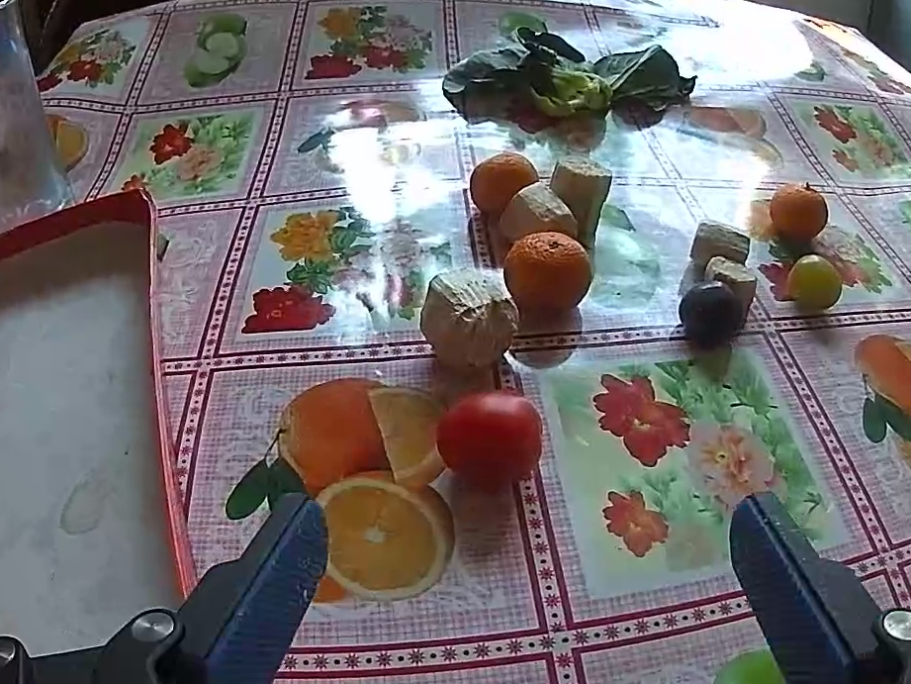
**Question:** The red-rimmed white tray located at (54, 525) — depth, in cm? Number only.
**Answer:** 16.7

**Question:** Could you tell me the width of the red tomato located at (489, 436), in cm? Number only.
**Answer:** 3.4

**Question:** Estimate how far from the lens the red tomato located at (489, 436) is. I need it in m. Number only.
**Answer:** 0.190

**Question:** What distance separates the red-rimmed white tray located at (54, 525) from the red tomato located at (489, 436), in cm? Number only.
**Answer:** 16.8

